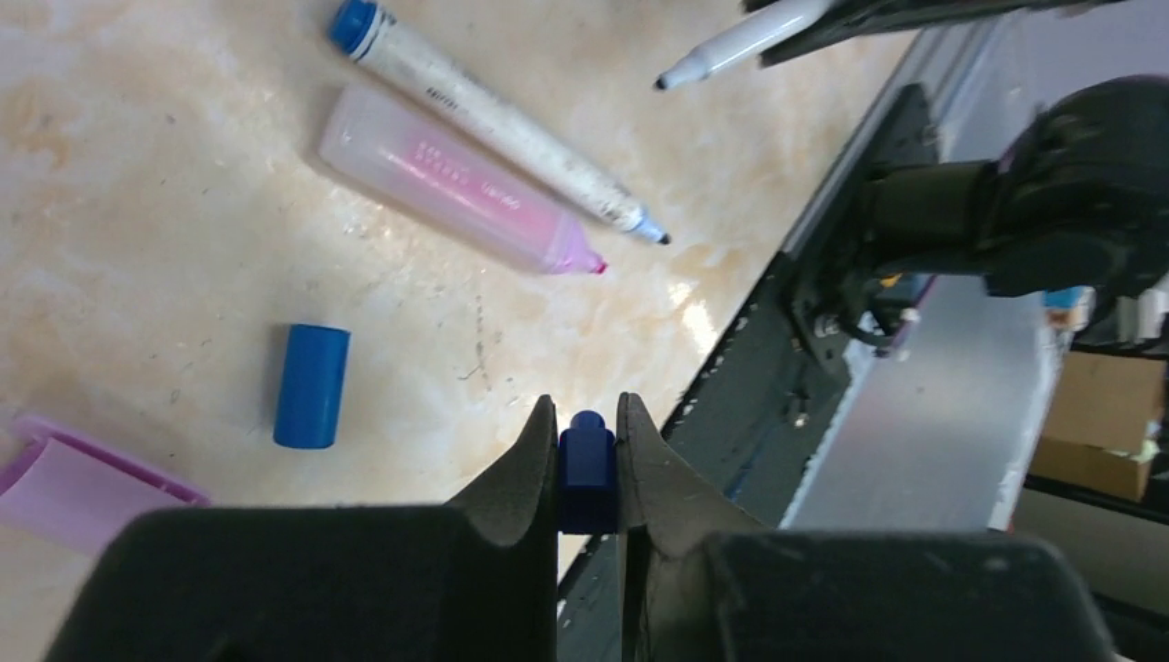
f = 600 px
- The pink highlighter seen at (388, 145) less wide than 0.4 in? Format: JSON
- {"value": false}
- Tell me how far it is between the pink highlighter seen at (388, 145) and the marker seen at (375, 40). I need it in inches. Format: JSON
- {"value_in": 1.0}
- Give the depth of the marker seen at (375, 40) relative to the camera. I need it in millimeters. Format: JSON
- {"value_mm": 149}
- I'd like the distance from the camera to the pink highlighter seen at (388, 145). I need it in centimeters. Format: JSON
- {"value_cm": 15.5}
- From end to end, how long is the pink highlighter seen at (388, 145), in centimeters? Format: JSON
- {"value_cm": 10.1}
